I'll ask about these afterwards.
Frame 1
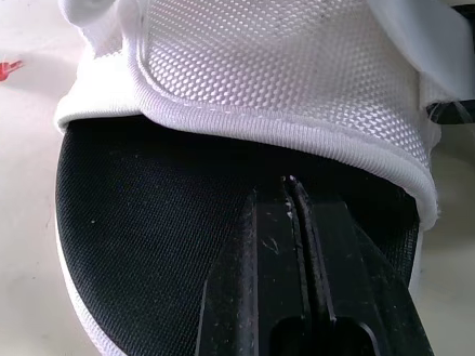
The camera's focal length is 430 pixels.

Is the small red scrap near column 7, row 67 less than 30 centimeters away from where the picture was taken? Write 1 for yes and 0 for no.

1

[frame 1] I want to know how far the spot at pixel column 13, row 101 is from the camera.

around 15.4 centimeters

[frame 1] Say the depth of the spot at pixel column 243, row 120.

around 8.5 centimeters

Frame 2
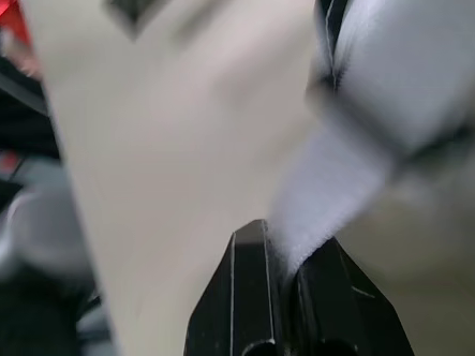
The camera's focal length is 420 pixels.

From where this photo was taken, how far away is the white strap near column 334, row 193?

around 6.9 centimeters

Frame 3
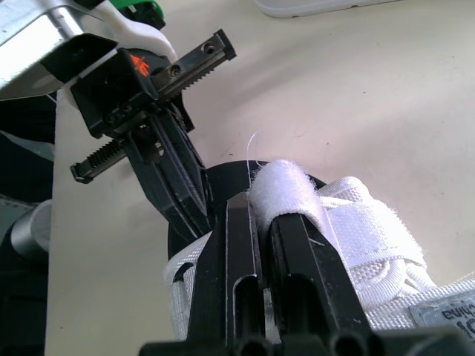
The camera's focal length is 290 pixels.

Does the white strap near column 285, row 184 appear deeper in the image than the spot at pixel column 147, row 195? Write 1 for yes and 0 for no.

0

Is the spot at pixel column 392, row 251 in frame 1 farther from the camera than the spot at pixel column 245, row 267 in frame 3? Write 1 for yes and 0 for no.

1

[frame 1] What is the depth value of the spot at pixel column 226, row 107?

around 8.5 centimeters

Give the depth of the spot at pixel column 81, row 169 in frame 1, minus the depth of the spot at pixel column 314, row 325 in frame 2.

5.8 centimeters

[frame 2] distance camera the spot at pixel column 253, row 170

around 14.3 centimeters

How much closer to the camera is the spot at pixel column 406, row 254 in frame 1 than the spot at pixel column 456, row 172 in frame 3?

5.8 centimeters

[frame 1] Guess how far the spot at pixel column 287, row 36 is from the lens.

around 8.9 centimeters

